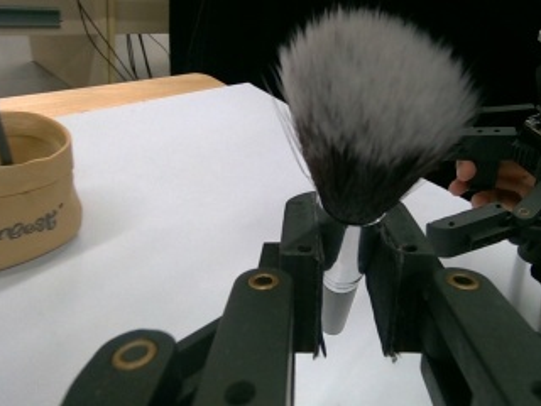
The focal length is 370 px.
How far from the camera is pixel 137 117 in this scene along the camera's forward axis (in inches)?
17.55

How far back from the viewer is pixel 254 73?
4.678ft

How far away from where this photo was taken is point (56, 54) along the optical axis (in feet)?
5.745

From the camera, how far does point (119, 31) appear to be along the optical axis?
1.547m

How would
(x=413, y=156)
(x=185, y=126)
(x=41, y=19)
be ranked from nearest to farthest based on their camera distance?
(x=413, y=156)
(x=185, y=126)
(x=41, y=19)

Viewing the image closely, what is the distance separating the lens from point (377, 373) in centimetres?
24.3

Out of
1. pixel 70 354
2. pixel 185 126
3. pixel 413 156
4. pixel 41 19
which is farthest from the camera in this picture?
pixel 41 19

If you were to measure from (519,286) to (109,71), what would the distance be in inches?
65.60

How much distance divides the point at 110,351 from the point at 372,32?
0.070 metres

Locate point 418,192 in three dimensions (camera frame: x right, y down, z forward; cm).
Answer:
(18.9, -1.4, 45.1)

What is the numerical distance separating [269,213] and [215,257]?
0.080m

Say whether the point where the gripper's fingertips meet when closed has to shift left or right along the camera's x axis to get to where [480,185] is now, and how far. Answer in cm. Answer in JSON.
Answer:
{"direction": "right", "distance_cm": 12.7}

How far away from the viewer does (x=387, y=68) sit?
6.5 centimetres

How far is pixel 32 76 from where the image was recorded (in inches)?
70.45

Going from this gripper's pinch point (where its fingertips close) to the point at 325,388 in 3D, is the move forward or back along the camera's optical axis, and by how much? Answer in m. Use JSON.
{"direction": "forward", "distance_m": 0.116}

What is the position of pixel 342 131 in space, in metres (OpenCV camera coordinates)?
(0.013, -0.013, 0.067)

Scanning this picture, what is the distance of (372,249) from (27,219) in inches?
8.92

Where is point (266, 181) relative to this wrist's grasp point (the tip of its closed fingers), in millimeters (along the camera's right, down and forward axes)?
(-24, -30, 285)

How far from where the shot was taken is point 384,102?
0.210 feet

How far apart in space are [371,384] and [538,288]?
0.235 meters

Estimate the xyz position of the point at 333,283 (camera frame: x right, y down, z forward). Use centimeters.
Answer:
(1.8, 2.3, 10.4)

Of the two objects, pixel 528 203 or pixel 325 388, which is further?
pixel 325 388

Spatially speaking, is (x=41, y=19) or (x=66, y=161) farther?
(x=41, y=19)

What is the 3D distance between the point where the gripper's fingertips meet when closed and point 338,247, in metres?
0.023

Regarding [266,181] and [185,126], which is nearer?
[266,181]

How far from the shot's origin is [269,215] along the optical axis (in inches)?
13.92

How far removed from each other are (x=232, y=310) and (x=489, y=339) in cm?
4.1
